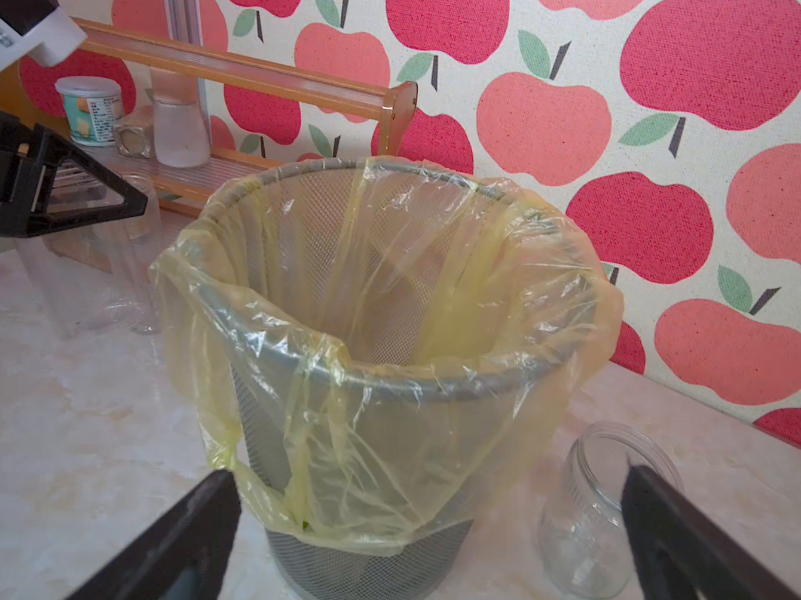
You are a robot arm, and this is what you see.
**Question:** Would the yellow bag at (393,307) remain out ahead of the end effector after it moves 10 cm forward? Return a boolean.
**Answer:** true

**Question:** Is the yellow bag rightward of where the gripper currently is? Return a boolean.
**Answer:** false

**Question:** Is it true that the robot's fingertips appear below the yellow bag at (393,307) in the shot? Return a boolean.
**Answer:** true

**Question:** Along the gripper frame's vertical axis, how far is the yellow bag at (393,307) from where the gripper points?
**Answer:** down 11.4 cm

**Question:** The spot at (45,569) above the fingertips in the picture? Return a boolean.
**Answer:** false

